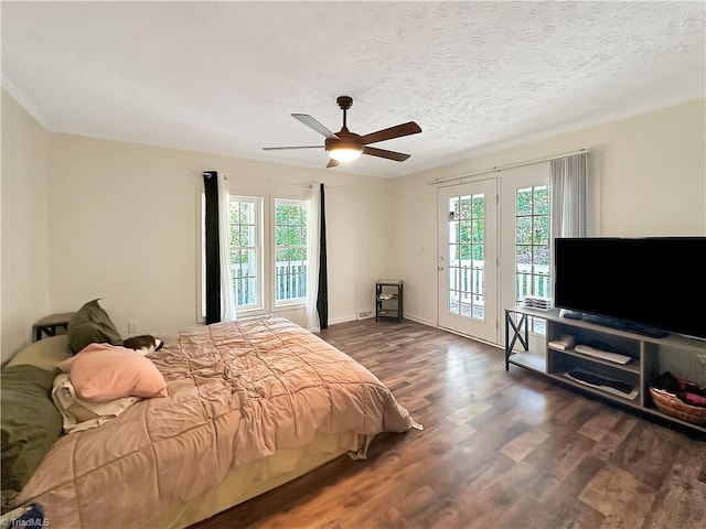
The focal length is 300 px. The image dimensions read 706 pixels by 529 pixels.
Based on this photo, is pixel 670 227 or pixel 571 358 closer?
pixel 670 227

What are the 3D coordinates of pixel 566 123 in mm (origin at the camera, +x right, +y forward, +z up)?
(2220, 3123, 1463)

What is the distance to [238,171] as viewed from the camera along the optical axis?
4.15 metres

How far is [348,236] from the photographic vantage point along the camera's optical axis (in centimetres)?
520

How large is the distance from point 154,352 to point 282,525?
66.2 inches

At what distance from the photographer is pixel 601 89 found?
242 cm

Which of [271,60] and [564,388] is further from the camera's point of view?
[564,388]

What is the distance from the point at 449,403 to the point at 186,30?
10.6 ft

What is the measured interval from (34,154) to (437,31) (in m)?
3.59

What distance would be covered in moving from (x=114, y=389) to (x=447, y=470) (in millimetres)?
1978

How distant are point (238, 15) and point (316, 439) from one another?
7.94 feet

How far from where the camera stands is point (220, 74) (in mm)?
2137

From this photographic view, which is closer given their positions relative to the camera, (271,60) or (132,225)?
(271,60)

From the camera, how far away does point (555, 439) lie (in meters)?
2.15

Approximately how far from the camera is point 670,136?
2.60 m

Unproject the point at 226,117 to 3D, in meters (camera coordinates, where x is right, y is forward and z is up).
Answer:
(-1.21, 2.88, 1.41)

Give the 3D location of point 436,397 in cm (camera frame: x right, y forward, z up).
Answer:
(76, 273, -121)

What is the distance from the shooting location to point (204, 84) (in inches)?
89.4

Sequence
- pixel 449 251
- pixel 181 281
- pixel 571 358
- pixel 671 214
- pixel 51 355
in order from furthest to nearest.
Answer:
pixel 449 251 > pixel 181 281 > pixel 571 358 > pixel 671 214 > pixel 51 355

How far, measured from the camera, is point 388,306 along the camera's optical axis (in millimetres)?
5492

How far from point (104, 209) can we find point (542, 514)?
4.60 m

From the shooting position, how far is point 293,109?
2715 millimetres

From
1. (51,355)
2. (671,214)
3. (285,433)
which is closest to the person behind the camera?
(285,433)
